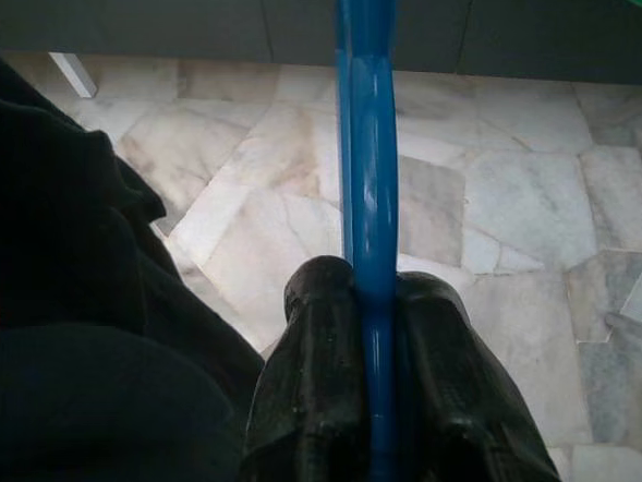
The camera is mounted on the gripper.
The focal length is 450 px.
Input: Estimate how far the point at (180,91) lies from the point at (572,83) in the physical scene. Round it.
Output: approximately 1.06 m
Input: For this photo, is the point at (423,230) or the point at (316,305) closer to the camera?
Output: the point at (316,305)
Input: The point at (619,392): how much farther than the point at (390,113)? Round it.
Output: approximately 0.70 m
